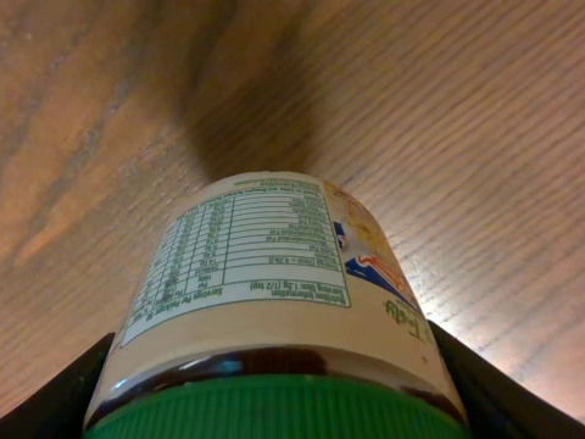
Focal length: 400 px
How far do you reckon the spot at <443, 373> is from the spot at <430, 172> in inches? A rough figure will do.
4 in
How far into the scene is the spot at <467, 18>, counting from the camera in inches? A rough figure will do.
6 in
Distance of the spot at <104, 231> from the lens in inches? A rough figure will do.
6 in
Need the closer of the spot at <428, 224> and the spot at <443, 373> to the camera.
The spot at <443, 373>
